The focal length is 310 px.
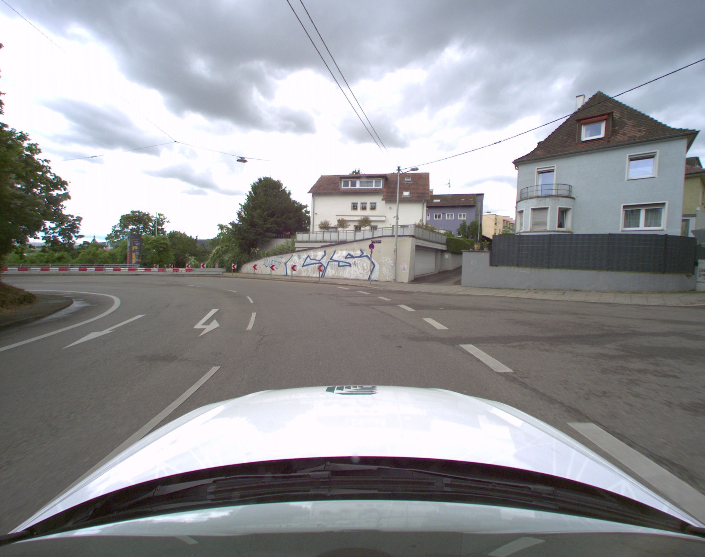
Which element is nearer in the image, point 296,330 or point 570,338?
point 570,338

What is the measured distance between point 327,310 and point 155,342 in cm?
539

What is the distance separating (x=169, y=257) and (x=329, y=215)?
26217mm

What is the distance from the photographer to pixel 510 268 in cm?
1792

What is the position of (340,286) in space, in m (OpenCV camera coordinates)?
(-0.89, 0.48, 21.15)

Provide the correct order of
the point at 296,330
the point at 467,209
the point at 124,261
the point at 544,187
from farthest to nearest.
1. the point at 467,209
2. the point at 124,261
3. the point at 544,187
4. the point at 296,330

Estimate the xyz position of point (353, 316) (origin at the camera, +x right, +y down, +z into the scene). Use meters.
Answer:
(0.01, 1.12, 9.49)

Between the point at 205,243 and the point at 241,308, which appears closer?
the point at 241,308

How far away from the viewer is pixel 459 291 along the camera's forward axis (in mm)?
16664

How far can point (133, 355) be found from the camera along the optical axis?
579 cm

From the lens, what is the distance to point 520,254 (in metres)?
17.7

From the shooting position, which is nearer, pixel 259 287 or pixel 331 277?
pixel 259 287

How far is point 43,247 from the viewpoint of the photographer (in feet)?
141

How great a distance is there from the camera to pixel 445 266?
31.1 metres

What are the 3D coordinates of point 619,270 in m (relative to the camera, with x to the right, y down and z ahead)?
(12.67, -0.37, 14.98)

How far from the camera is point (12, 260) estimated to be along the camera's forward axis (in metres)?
17.0

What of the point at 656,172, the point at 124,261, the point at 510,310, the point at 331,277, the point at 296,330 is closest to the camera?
the point at 296,330

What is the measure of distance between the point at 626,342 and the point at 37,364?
10.6m

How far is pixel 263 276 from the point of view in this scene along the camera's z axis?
104ft

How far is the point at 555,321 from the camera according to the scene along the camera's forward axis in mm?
8067

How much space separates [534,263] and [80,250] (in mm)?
58626

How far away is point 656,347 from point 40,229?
84.0 feet

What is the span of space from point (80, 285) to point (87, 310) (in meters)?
19.9
